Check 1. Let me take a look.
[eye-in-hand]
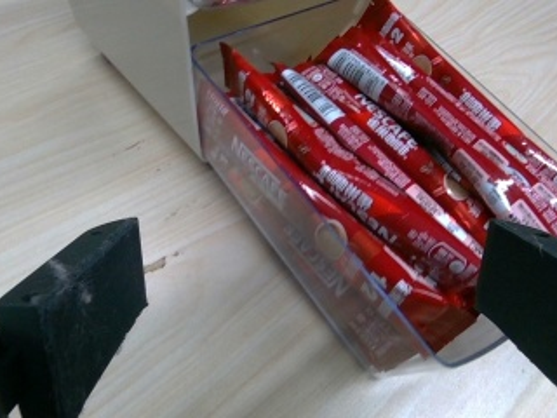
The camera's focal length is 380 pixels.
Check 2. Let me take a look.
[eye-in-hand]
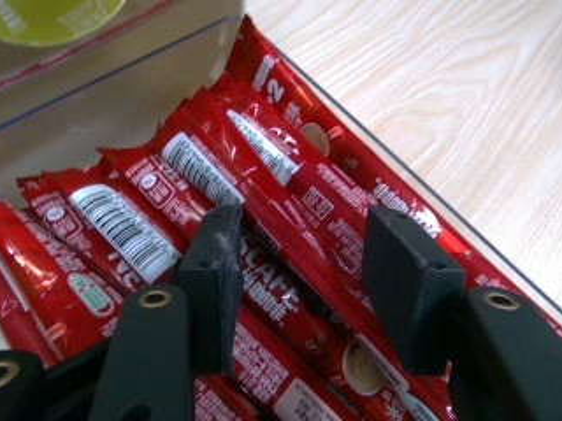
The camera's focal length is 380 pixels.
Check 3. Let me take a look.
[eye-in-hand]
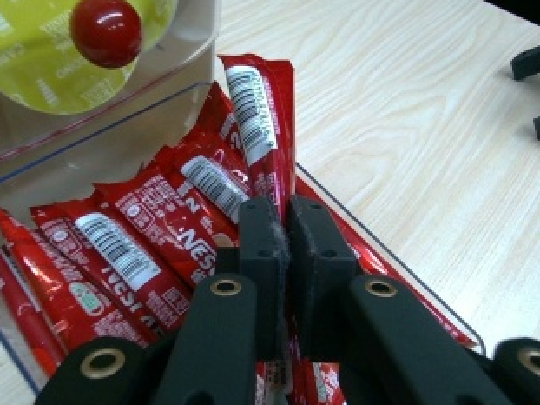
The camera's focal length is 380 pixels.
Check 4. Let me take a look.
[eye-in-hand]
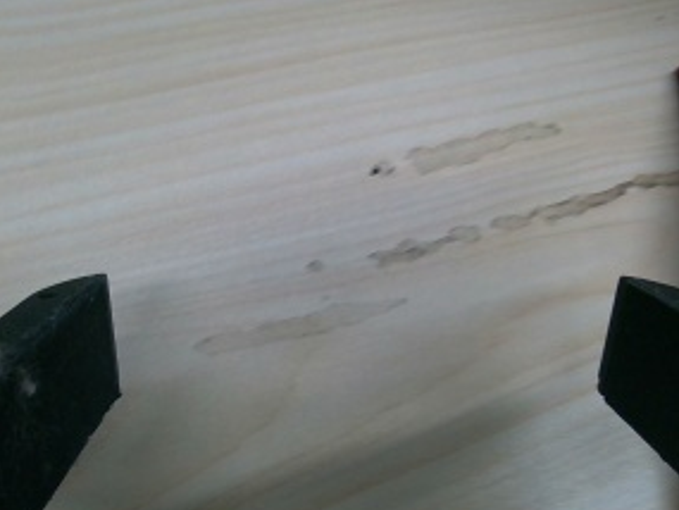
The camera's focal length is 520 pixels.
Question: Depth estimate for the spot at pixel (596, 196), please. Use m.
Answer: 0.140 meters

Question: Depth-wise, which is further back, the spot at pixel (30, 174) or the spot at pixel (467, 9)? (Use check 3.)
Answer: The spot at pixel (467, 9)

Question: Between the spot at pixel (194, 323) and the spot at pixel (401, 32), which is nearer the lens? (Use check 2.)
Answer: The spot at pixel (194, 323)

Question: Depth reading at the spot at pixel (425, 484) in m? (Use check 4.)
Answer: 0.106 meters

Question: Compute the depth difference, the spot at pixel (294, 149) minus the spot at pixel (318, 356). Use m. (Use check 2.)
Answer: 0.021 meters

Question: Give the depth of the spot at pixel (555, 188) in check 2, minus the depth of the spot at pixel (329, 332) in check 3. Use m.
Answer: 0.139 meters

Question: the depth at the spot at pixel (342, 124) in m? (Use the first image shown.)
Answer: 0.168 meters

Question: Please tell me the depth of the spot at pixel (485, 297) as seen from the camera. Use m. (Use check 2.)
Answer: 0.068 meters

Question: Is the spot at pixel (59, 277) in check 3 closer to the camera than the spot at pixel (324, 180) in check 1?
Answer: Yes

